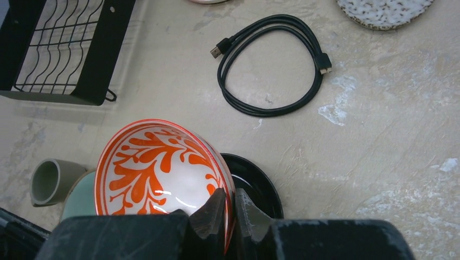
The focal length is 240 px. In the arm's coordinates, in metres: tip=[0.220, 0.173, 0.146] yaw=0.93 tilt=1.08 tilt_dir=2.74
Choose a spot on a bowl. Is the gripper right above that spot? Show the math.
Bowl: at (161, 170)
Spot straight below the gripper: (275, 195)
Gap right in the image ≈ -0.074 m
Gap up in the image ≈ 0.020 m
Image right, in the arm's axes = (cos(yaw), sin(yaw)) = (cos(0.93), sin(0.93)) = (0.598, 0.802)
Image up, in the arm's axes = (-sin(yaw), cos(yaw)) = (-0.802, 0.598)
Move = gap right * image right + gap up * image up = -0.074 * (0.598, 0.802) + 0.020 * (-0.802, 0.598) = (-0.060, -0.047) m
Target = tip + move = (0.220, 0.173) + (-0.060, -0.047) = (0.160, 0.126) m
Distance to move = sqrt((-0.060)^2 + (-0.047)^2) = 0.076 m
Lined up (within 0.02 m)? 0.076 >= 0.02, so no
